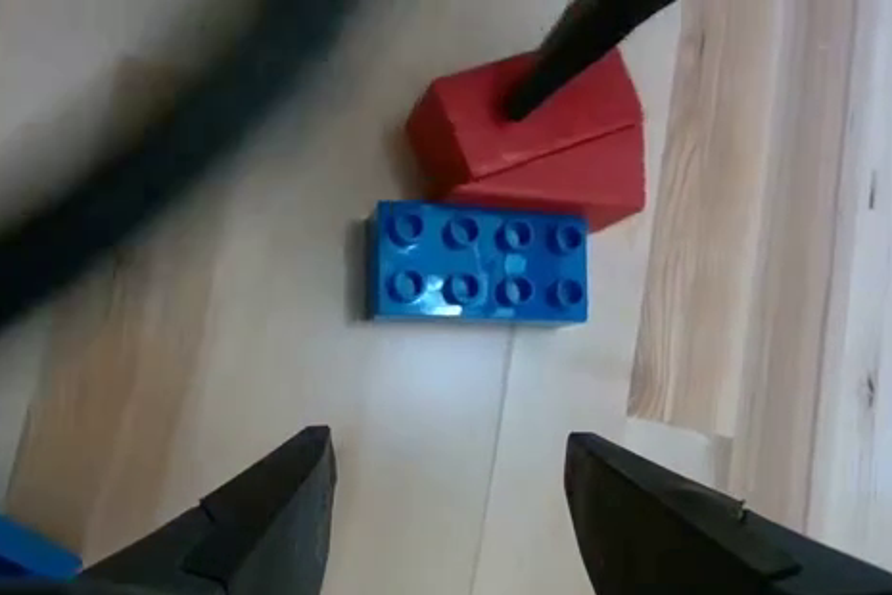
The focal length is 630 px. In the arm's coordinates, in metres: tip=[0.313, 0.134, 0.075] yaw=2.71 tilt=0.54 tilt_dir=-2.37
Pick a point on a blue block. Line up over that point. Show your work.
Blue block: pixel (469, 265)
Spot straight below the gripper: (377, 447)
Offset right in the image ≈ 0.022 m
Offset up in the image ≈ 0.052 m
Image right, in the arm's axes = (cos(yaw), sin(yaw)) = (cos(2.71), sin(2.71)) = (-0.908, 0.418)
Image up, in the arm's axes = (-sin(yaw), cos(yaw)) = (-0.418, -0.908)
Move = offset right × image right + offset up × image up = 0.022 × (-0.908, 0.418) + 0.052 × (-0.418, -0.908) = (-0.042, -0.038) m
Goal = tip + move = (0.313, 0.134) + (-0.042, -0.038) = (0.271, 0.096) m
Distance to move = √((-0.042)² + (-0.038)²) = 0.057 m
Lined up before the move (within 0.02 m)? 0.057 ≥ 0.02, so no
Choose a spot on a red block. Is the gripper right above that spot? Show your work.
Red block: pixel (532, 166)
Spot straight below the gripper: (377, 447)
Offset right in the image ≈ 0.038 m
Offset up in the image ≈ 0.079 m
Image right, in the arm's axes = (cos(yaw), sin(yaw)) = (cos(2.71), sin(2.71)) = (-0.908, 0.418)
Image up, in the arm's axes = (-sin(yaw), cos(yaw)) = (-0.418, -0.908)
Move = offset right × image right + offset up × image up = 0.038 × (-0.908, 0.418) + 0.079 × (-0.418, -0.908) = (-0.068, -0.056) m
Goal = tip + move = (0.313, 0.134) + (-0.068, -0.056) = (0.245, 0.078) m
Distance to move = √((-0.068)² + (-0.056)²) = 0.088 m
Lined up (within 0.02 m)? 0.088 ≥ 0.02, so no
